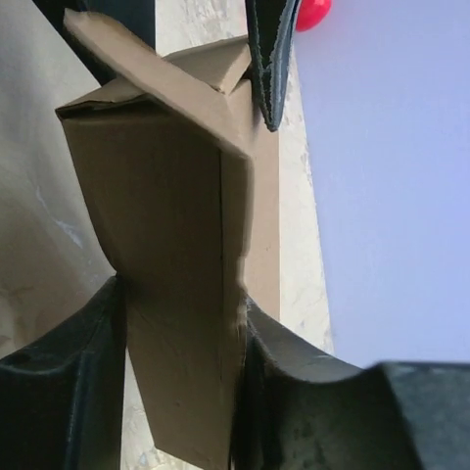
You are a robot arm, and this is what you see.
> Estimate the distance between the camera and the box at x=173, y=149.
9.2 centimeters.
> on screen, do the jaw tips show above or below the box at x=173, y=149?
Below.
